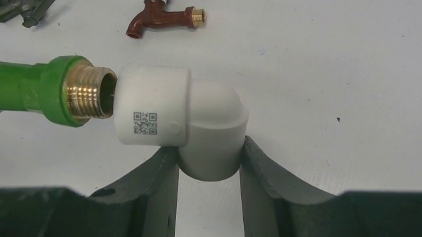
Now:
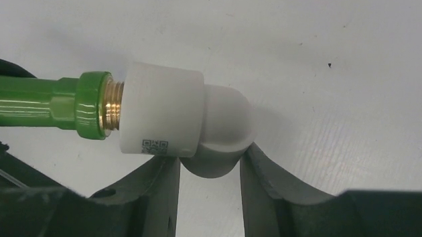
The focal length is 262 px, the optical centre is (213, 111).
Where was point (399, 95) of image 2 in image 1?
[409, 147]
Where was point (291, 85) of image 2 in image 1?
[303, 139]
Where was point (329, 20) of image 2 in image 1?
[333, 77]
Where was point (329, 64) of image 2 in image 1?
[338, 118]
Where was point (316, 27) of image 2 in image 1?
[322, 84]
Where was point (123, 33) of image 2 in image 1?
hidden
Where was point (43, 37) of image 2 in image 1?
hidden
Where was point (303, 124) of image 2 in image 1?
[319, 178]
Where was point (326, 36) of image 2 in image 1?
[332, 92]
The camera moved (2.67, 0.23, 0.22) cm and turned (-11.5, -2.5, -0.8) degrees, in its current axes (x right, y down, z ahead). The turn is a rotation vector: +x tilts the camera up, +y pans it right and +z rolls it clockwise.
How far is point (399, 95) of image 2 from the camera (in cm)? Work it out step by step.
Same point in image 1: (409, 147)
Lens distortion: small
Without the rotation = (409, 147) rotated by (11.5, 2.5, 0.8) degrees = (425, 97)
Shift in x = 425 − 399 = 26 px
Pixels from centre = 425 − 213 = 212 px
Depth = (focal length × move right − pixels from centre × move ahead) ÷ shift = (262 × 2.67 − 212 × 0.22) ÷ 26 = (699.54 − 46.64) ÷ 26 = 652.9 ÷ 26 = 25.1 cm
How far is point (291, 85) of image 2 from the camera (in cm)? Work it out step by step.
Same point in image 1: (303, 139)
Lens distortion: small
Without the rotation = (303, 139) rotated by (11.5, 2.5, 0.8) degrees = (316, 88)
Shift in x = 316 − 291 = 25 px
Pixels from centre = 316 − 213 = 103 px
Depth = (focal length × move right − pixels from centre × move ahead) ÷ shift = (262 × 2.67 − 103 × 0.22) ÷ 25 = (699.54 − 22.66) ÷ 25 = 676.88 ÷ 25 = 27.1 cm
